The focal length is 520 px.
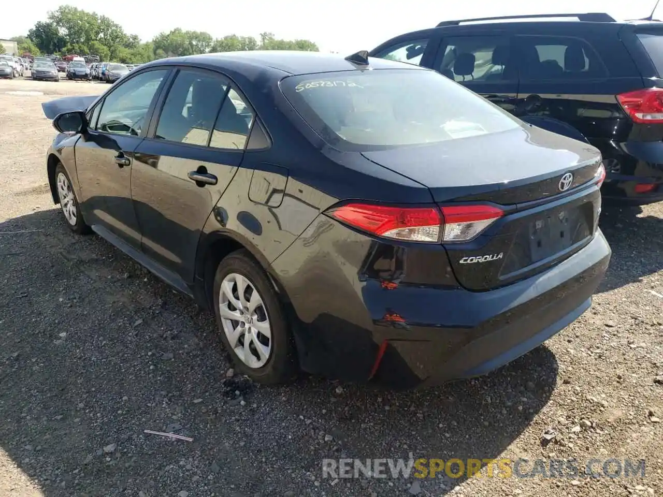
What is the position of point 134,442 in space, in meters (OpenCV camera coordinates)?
(-0.91, 0.90, 2.42)

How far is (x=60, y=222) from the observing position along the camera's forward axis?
525cm

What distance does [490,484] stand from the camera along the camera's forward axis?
2.20 m

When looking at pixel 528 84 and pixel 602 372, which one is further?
pixel 528 84

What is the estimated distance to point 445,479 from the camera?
7.32ft

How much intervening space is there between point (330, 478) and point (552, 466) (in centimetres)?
98

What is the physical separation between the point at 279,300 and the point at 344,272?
46cm

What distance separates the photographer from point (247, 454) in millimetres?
2352

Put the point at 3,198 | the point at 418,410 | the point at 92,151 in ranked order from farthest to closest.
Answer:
the point at 3,198 → the point at 92,151 → the point at 418,410

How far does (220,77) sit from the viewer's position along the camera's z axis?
294 centimetres

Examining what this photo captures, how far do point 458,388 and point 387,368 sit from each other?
2.50ft

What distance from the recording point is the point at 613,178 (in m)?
4.31

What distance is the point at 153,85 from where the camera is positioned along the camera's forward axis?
11.5 feet

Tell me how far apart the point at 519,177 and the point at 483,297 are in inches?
20.6

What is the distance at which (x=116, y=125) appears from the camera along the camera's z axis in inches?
150

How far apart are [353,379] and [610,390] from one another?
1456 millimetres

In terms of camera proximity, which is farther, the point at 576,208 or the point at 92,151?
the point at 92,151

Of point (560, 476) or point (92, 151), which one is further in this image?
point (92, 151)

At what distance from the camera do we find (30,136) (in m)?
10.5

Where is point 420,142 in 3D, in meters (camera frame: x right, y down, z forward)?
(0.42, -0.50, 2.46)

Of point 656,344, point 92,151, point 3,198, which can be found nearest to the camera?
point 656,344

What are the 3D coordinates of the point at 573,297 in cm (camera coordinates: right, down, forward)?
(117, 24, 254)

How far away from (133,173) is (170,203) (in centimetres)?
54
